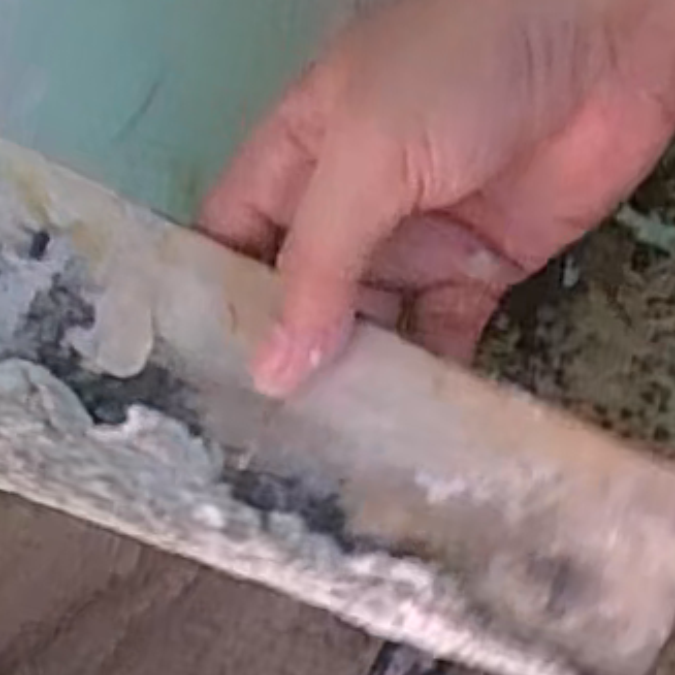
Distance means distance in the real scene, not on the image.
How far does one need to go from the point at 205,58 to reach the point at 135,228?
0.430 feet

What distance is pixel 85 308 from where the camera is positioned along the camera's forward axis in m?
0.324

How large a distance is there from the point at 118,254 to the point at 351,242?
0.076 metres

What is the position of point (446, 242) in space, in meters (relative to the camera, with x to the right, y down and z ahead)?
(0.028, -0.024, 0.319)

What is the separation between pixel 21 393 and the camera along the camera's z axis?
31.3 cm

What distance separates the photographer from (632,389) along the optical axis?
2.213 feet

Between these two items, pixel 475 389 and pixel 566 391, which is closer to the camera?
pixel 475 389

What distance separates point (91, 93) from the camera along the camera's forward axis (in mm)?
420

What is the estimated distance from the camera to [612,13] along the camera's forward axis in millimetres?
279

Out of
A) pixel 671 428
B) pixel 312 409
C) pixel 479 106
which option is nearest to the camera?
pixel 479 106

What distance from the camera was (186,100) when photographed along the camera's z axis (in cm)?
44.3

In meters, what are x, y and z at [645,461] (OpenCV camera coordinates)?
(0.068, 0.027, 0.270)

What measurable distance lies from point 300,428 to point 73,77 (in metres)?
0.178

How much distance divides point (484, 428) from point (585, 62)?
0.087 metres

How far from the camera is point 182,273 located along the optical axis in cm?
31.6

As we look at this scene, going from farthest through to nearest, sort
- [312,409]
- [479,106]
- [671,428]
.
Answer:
[671,428] > [312,409] > [479,106]

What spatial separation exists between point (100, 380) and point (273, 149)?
0.073m

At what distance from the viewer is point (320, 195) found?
27.7 centimetres

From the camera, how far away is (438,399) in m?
0.289

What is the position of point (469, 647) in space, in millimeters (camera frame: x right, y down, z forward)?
(29, 68, 271)

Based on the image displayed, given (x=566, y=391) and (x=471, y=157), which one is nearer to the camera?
(x=471, y=157)

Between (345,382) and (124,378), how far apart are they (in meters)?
0.058
